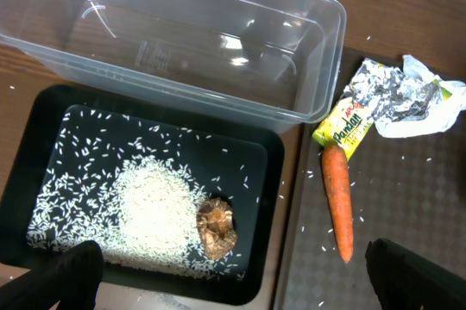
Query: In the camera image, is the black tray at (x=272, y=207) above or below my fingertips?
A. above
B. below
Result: A
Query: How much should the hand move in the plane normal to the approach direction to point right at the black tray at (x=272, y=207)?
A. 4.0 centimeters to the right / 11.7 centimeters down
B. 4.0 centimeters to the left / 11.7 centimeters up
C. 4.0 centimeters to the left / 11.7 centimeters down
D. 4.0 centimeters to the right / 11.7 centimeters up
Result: A
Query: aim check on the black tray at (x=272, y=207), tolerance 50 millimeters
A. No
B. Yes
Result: A
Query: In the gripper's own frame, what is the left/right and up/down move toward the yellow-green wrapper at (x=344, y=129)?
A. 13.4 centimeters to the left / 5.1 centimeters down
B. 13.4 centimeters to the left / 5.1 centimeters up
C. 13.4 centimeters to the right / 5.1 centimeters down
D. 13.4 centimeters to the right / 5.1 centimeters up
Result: C
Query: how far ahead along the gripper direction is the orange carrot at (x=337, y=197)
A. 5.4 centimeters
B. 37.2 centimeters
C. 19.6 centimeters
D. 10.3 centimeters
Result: C
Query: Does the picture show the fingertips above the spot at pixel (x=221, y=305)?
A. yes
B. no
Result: A
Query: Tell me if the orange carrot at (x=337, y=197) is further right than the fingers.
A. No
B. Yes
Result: B
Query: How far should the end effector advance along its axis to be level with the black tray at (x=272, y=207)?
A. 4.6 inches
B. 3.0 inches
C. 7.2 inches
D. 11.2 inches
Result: C
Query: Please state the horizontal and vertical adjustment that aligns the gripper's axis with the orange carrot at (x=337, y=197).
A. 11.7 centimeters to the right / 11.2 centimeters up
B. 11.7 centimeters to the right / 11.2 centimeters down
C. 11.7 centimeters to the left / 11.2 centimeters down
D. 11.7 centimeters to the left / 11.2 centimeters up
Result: B
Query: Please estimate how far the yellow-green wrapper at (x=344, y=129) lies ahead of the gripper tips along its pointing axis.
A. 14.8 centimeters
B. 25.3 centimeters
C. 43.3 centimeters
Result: B
